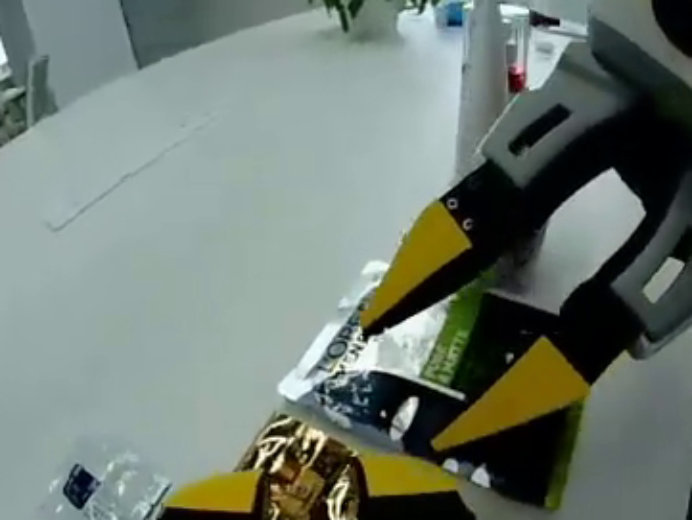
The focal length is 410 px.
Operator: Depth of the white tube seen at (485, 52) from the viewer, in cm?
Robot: About 15.5 centimeters.
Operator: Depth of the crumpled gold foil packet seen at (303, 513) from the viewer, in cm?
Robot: About 15.9 centimeters.
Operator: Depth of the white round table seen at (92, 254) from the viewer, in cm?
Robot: About 31.1 centimeters.
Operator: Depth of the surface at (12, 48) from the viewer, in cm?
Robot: About 187.7 centimeters.
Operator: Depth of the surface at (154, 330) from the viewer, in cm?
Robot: About 24.5 centimeters.
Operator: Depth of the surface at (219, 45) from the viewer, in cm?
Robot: About 99.0 centimeters.
